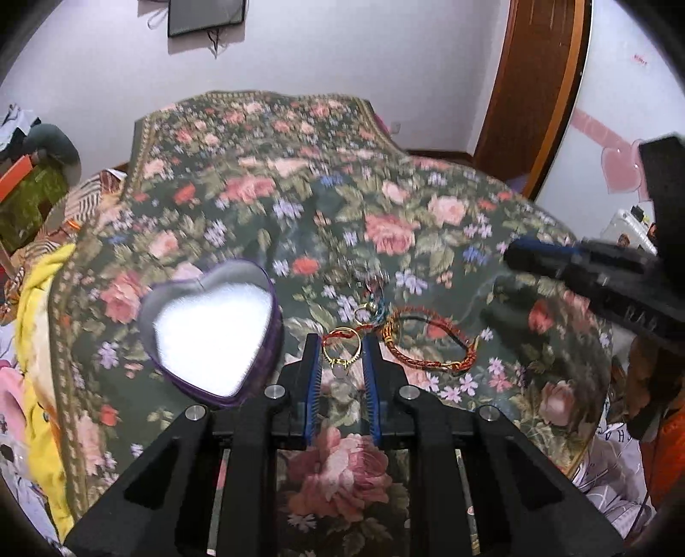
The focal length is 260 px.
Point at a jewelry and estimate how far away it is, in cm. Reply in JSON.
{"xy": [338, 366], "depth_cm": 16.8}
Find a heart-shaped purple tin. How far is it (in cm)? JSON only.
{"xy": [174, 312], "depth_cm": 15.4}
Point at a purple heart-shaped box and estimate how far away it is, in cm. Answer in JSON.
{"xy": [234, 271], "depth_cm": 17.7}
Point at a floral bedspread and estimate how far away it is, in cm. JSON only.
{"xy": [291, 184], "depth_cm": 26.9}
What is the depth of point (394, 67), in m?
1.281
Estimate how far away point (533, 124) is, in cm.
127.2
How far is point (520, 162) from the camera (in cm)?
151.4
